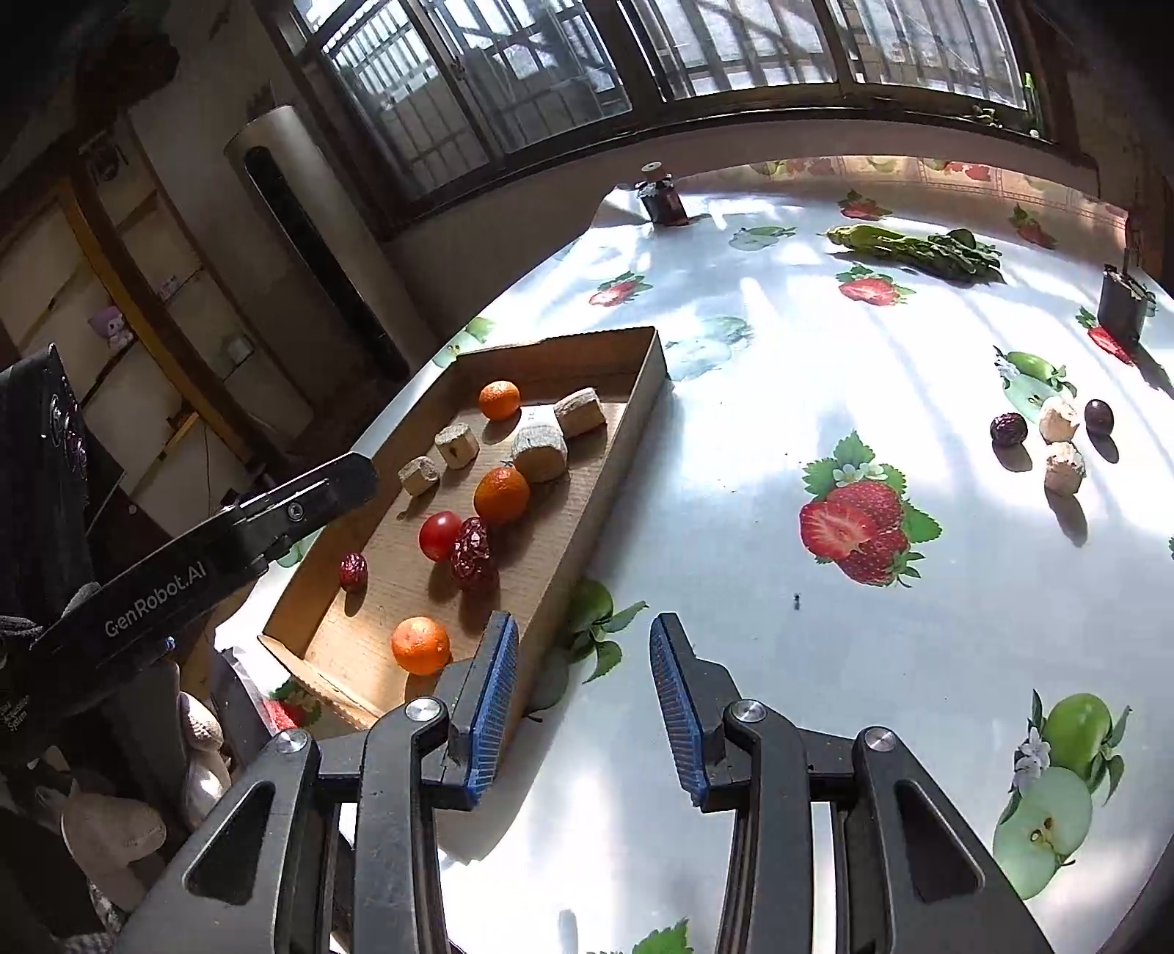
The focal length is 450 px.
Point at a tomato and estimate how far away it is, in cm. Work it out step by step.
Position in the image: (438, 534)
Edge pixels: (428, 557), (448, 511)
Apparent size = √((448 − 428)² + (557 − 511)²) = 50 px
True size ≈ 3.0 cm
Distance = focal length × true size / apparent size = 450 × 3.0 / 50 = 27.0 cm
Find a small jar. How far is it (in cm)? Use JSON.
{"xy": [658, 194], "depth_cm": 54.1}
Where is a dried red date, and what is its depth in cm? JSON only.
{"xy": [475, 571], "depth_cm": 23.1}
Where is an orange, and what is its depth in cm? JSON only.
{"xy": [422, 650], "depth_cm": 20.9}
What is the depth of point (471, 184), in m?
1.45
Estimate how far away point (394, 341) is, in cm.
177.2
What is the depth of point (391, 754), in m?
0.06
